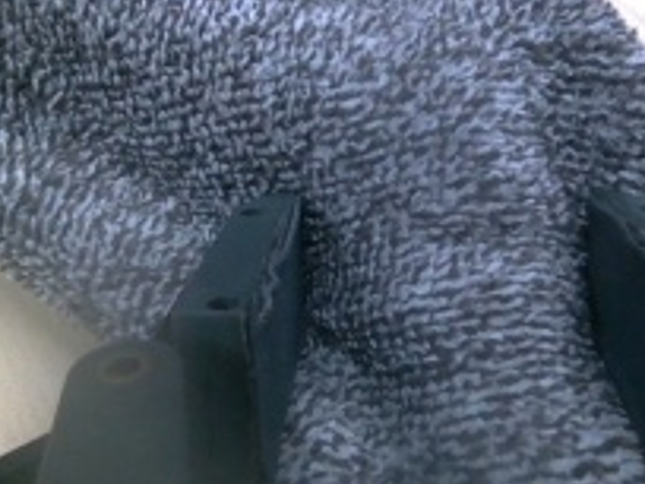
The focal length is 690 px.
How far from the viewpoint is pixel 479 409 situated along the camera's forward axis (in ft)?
0.282

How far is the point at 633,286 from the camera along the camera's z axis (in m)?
0.080

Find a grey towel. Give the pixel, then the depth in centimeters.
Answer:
(349, 96), 10.2 centimeters

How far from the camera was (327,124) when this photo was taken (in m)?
0.101

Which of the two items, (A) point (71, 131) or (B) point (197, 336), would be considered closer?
(B) point (197, 336)

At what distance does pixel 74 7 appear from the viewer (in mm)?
106

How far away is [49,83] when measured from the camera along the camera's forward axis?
4.16 inches

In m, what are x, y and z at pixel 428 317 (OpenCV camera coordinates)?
(0.014, 0.010, 0.091)

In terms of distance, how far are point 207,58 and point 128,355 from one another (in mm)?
54

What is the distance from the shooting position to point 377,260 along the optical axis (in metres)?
0.096

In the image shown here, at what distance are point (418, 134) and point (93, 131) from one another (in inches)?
1.93

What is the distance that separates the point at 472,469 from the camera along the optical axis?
0.275 feet

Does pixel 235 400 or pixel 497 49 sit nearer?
pixel 235 400

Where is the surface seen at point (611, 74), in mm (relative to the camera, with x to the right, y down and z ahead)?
(44, -25, 99)

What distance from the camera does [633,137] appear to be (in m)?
0.097

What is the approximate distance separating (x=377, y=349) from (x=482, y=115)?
37 mm

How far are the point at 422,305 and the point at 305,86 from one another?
0.038m

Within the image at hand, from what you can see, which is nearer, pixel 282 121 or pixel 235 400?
pixel 235 400
